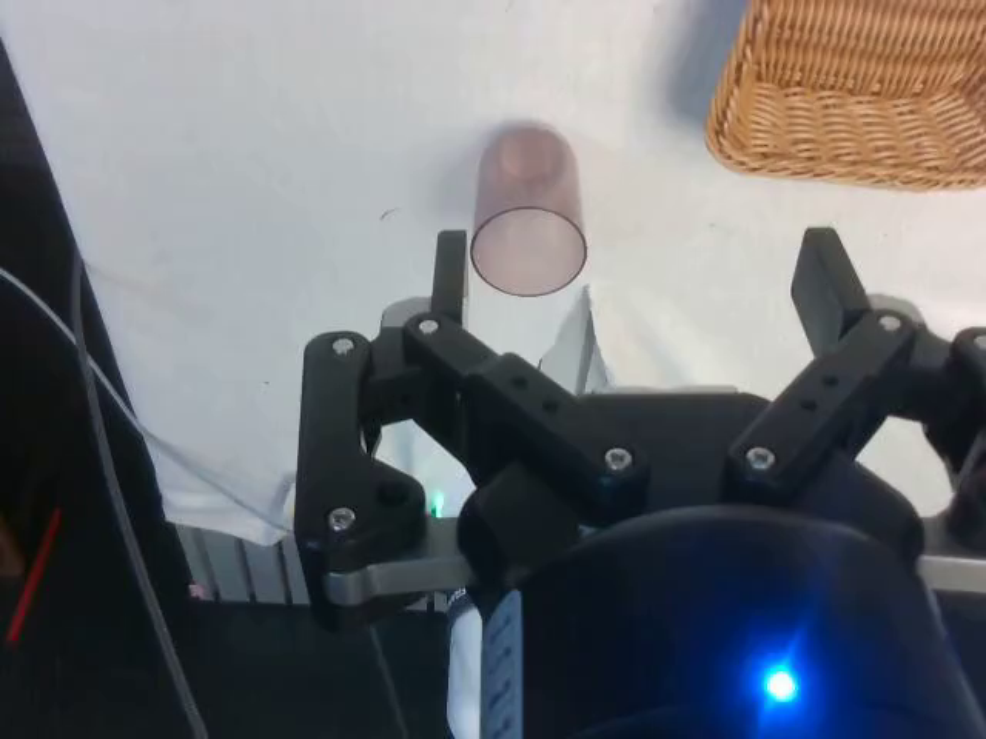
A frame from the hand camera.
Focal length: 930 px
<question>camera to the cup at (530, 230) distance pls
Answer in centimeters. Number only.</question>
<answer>54</answer>
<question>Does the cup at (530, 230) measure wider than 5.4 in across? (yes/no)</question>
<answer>No.</answer>
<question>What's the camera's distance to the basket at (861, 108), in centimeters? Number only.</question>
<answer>56</answer>
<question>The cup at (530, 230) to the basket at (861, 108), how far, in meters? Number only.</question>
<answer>0.21</answer>
